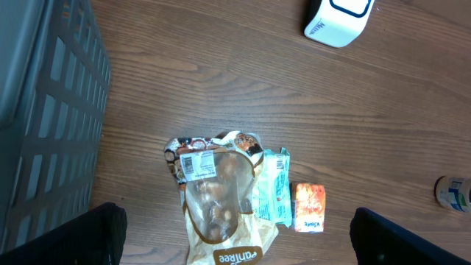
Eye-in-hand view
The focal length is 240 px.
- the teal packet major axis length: 10.9 cm
